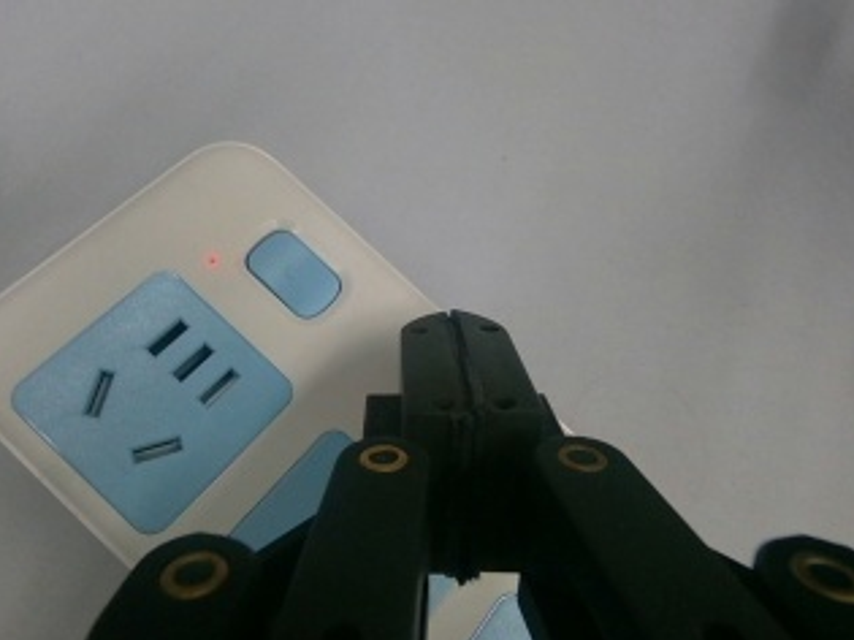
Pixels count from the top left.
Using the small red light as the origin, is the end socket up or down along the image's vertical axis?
down
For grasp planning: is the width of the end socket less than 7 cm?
yes
